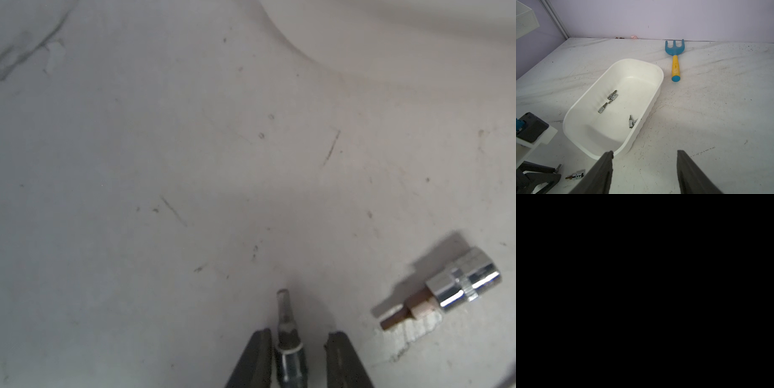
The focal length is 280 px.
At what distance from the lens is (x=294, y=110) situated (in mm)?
91

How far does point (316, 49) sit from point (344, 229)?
5.4 centimetres

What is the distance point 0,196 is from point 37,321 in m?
0.042

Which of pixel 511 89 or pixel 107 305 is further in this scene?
pixel 107 305

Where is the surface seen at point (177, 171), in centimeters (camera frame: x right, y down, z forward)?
(-2.5, -0.7, 10.0)

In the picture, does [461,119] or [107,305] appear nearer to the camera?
[461,119]

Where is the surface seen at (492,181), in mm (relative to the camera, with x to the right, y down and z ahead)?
(76, -4, 82)

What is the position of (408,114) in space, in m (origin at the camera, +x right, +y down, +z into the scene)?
(0.049, -0.024, 0.085)

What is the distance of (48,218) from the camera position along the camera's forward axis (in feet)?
0.359

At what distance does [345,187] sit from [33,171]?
0.105 metres

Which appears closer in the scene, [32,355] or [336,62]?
[336,62]

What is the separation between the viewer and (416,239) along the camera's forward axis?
0.088 metres

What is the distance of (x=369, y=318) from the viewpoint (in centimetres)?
9.3

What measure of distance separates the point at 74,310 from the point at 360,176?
10.7 cm

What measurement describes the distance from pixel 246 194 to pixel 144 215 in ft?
0.115

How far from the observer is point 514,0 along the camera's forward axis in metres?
0.073

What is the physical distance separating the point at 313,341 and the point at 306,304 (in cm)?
1.2

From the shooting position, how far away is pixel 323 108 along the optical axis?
9.0 cm

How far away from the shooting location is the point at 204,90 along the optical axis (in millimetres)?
96

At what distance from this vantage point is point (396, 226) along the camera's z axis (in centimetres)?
8.9

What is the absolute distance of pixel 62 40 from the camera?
10.3cm
